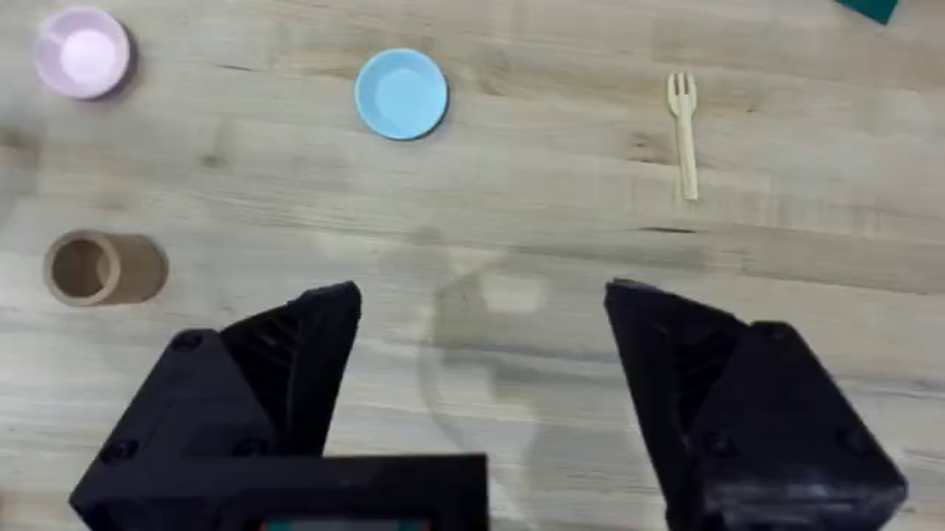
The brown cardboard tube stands 0.058 metres high.
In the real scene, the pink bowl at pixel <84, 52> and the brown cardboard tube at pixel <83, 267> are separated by 0.190 metres, point to point.
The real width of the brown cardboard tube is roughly 0.054 metres.
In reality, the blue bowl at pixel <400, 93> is 0.080 metres wide.
